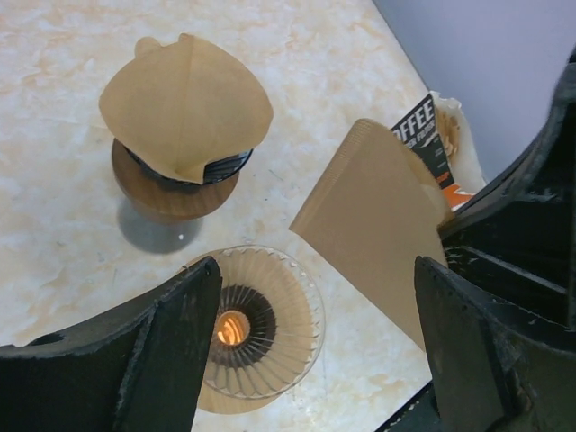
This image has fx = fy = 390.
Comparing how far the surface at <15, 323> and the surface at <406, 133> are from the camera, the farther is the surface at <406, 133>.
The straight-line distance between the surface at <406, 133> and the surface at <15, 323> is 49 cm.
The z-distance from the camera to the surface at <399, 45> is 72 cm.
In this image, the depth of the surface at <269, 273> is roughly 31 cm.
